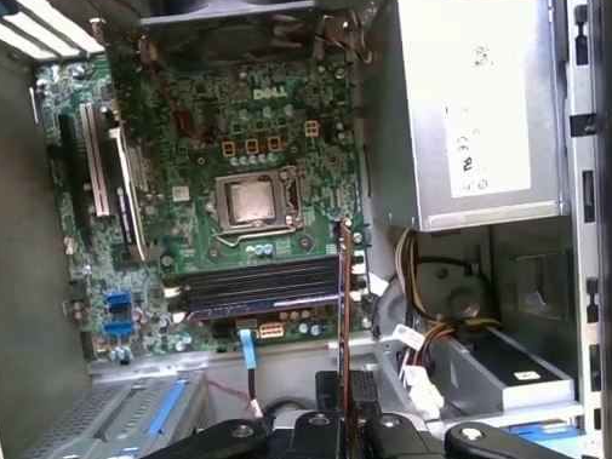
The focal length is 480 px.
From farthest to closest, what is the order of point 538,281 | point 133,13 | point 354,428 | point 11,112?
point 11,112
point 133,13
point 538,281
point 354,428

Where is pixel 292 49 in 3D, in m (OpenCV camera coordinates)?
(-0.009, -0.117, 0.318)

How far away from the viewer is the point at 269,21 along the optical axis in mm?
263

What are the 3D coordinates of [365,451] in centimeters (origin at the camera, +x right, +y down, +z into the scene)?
(1.5, 5.5, 11.5)

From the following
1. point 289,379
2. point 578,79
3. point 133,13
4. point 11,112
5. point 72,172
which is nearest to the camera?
point 578,79

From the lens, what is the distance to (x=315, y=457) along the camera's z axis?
9.6cm

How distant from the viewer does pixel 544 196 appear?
0.834 feet

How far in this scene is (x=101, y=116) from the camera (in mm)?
380

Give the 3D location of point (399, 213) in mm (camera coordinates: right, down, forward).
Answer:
(58, -10, 300)

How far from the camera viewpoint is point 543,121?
0.825 feet

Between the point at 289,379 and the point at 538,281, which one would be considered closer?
the point at 538,281

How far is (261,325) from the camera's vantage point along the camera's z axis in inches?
15.41

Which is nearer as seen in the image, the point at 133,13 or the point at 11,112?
the point at 133,13

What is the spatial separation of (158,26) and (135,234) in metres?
0.136

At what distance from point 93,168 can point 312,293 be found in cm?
19.7

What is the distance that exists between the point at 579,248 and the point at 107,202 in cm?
32.5

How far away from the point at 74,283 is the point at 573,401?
1.196 feet

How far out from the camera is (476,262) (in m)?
0.411

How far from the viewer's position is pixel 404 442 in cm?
10.4

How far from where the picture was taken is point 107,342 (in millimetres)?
394

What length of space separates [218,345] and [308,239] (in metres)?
0.118

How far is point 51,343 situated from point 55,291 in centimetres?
4.1

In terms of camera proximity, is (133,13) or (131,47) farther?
(131,47)
